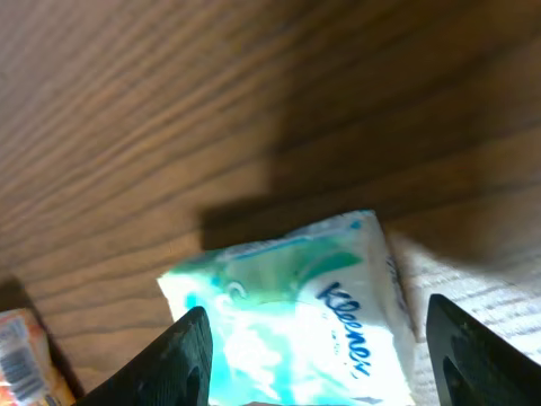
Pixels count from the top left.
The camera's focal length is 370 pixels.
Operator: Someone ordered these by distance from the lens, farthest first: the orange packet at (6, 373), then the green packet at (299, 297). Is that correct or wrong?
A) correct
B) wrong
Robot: A
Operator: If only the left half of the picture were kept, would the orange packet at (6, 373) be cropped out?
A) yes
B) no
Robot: B
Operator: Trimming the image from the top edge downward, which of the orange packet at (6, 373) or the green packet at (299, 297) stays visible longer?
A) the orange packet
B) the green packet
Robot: A
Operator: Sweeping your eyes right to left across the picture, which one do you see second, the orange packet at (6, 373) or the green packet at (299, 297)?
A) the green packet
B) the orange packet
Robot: B
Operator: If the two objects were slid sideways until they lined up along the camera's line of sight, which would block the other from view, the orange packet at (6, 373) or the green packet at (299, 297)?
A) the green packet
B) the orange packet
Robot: A
